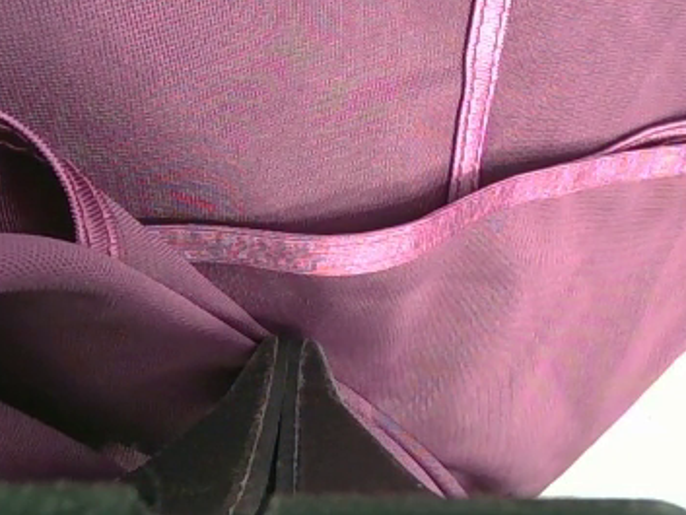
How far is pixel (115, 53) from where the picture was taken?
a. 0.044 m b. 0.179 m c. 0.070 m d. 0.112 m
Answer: d
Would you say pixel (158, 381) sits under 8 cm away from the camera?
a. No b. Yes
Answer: a
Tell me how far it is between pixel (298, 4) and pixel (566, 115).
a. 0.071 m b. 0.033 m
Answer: a
